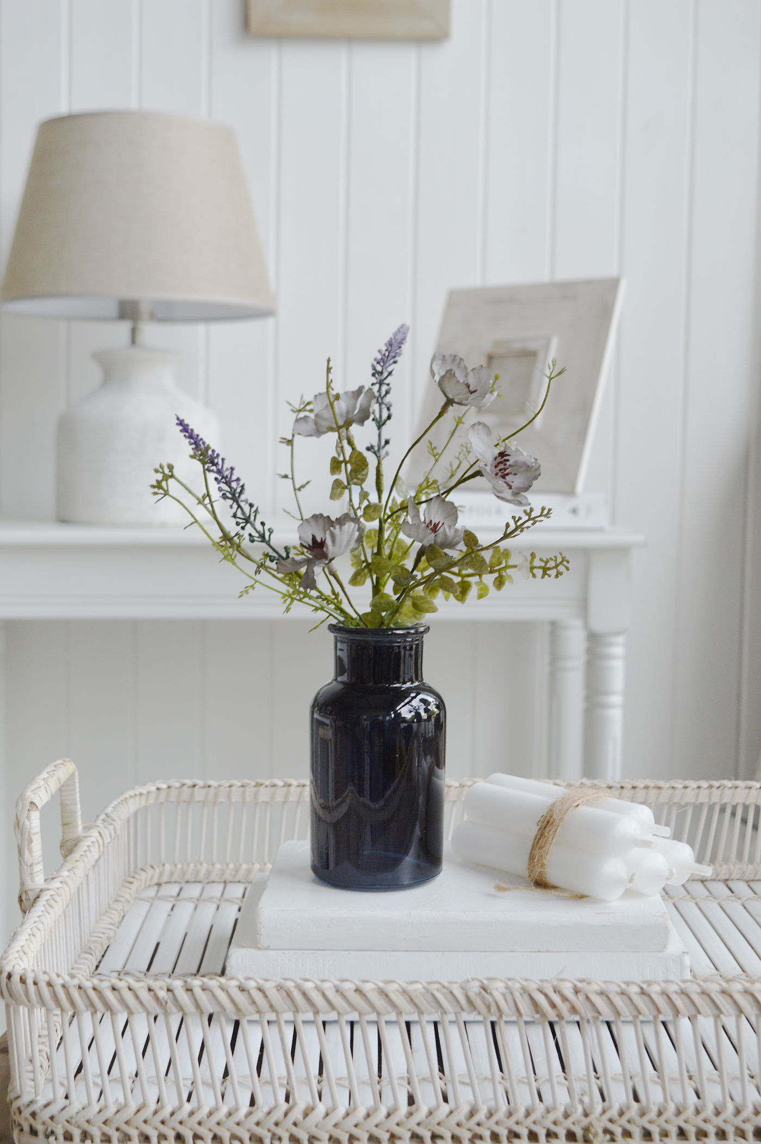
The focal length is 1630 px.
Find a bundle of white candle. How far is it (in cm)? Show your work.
Position in the image: (578, 843)
Edges: (466, 814), (709, 871)
Size in the image = sqrt((709 - 466)^2 + (871 - 814)^2) = 250 px
True size: about 15.2 cm
Distance from the camera = focal length * true size / size in the image = 1630 * 15.2 / 250 = 99.1 cm
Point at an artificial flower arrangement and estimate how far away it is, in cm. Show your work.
Position in the image: (378, 508)
Edges: (155, 494), (536, 477)
Size in the image = sqrt((536 - 155)^2 + (494 - 477)^2) = 381 px
True size: about 22.5 cm
Distance from the camera = focal length * true size / size in the image = 1630 * 22.5 / 381 = 96.3 cm
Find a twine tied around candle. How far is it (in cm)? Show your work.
Position in the image: (549, 837)
Edges: (531, 884), (578, 787)
Size in the image = sqrt((578 - 531)^2 + (884 - 787)^2) = 108 px
True size: about 6.6 cm
Distance from the camera = focal length * true size / size in the image = 1630 * 6.6 / 108 = 99.6 cm
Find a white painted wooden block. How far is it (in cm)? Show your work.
Position in the image: (441, 960)
Edges: (231, 950), (688, 967)
Size in the image = sqrt((688 - 231)^2 + (967 - 950)^2) = 457 px
True size: about 26.6 cm
Distance from the camera = focal length * true size / size in the image = 1630 * 26.6 / 457 = 94.9 cm
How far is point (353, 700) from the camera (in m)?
0.970
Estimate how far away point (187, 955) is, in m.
1.043
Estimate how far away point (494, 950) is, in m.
0.948
